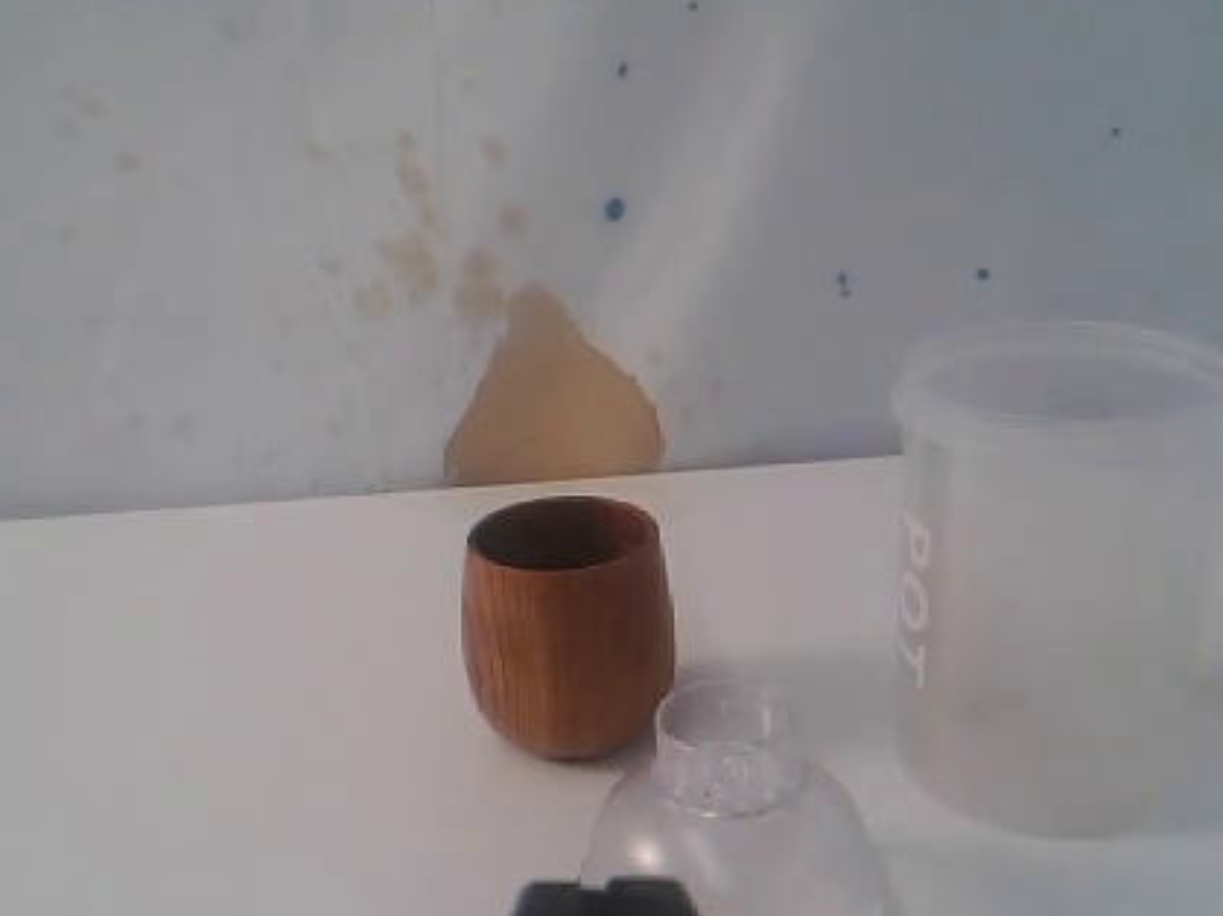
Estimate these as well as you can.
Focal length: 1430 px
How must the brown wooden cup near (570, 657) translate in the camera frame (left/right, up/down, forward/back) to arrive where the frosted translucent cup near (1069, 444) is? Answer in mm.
135 mm to the right, 62 mm up and 85 mm back.
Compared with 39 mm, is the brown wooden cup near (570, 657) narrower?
Nope.
